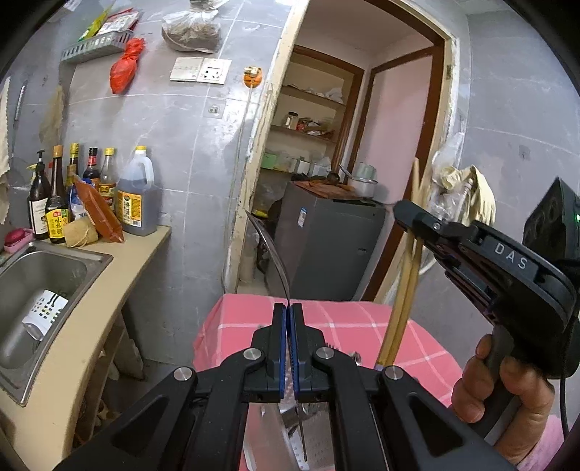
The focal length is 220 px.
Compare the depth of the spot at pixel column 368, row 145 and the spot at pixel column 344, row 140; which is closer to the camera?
The spot at pixel column 368, row 145

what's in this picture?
A black gripper with a hand on its grip reaches toward a holder of utensils on a pink-covered table, in a kitchen with a steel sink and bottles on the counter to the left.

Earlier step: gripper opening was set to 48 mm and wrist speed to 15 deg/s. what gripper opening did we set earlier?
The gripper opening was set to 48 mm.

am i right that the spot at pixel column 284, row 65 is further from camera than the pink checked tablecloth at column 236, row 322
Yes

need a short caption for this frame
Gripper over utensils in a kitchen

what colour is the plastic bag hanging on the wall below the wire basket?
Red-orange

